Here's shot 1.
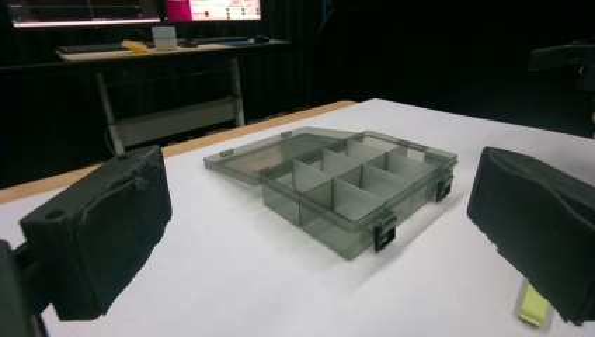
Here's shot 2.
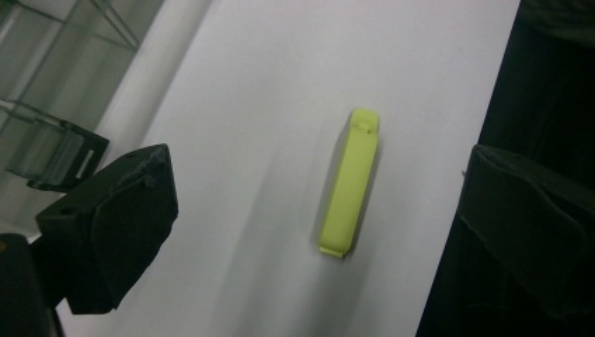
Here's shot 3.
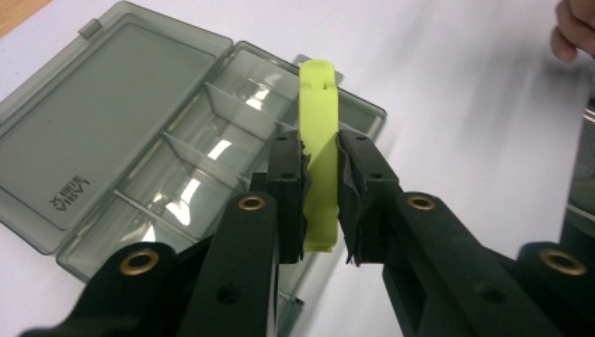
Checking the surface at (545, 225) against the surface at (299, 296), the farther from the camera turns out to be the surface at (545, 225).
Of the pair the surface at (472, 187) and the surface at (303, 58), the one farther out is the surface at (303, 58).
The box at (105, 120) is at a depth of 25.0 centimeters.
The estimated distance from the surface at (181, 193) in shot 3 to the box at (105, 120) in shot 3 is 9.2 centimeters.
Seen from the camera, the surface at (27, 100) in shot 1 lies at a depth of 139.4 centimeters.
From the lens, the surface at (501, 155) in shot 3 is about 26.8 centimeters away.
